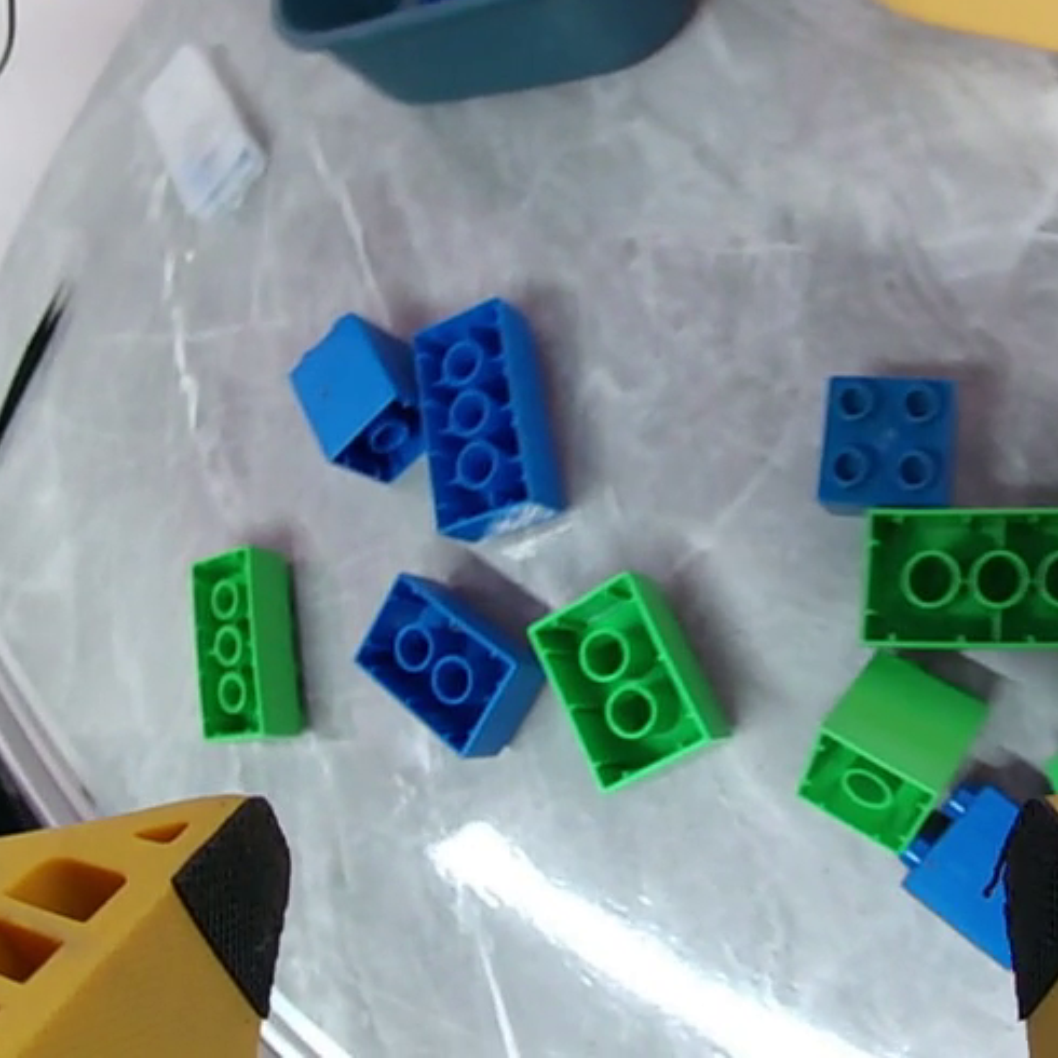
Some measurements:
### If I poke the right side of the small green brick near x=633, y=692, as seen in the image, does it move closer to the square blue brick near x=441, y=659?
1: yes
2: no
1

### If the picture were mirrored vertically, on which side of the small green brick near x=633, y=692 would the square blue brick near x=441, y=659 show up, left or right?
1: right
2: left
2

